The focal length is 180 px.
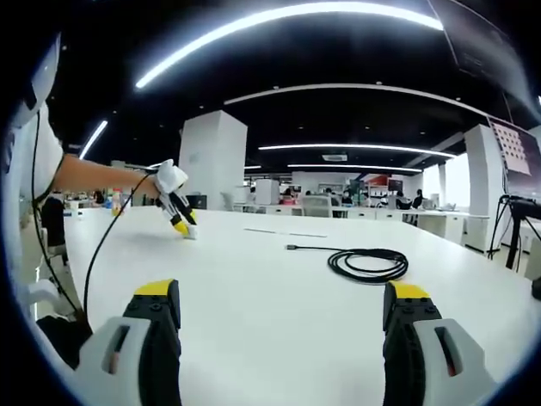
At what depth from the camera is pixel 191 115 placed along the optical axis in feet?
11.532

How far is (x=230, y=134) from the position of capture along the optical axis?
3656 millimetres

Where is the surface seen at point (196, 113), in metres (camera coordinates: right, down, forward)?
(-1.675, -1.982, 3.461)

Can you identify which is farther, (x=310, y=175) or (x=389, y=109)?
(x=310, y=175)

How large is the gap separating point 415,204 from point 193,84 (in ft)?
18.629

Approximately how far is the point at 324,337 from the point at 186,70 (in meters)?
3.272

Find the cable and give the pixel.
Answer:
(367,263)

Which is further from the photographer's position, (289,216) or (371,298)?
(289,216)

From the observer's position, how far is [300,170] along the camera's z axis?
604.9cm

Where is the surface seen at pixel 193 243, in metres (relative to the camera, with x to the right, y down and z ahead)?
(-0.198, 0.103, 0.423)

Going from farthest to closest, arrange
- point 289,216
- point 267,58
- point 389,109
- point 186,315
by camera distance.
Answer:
point 389,109 > point 267,58 > point 289,216 > point 186,315

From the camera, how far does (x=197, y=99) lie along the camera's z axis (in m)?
2.943

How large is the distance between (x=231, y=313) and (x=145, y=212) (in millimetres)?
1289

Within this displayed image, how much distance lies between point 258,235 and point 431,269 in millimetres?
484

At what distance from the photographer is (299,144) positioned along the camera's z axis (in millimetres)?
5205

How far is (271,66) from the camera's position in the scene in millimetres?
2165

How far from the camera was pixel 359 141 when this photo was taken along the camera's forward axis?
4.534 m

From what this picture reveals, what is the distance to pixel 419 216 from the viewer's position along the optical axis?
7.462 ft
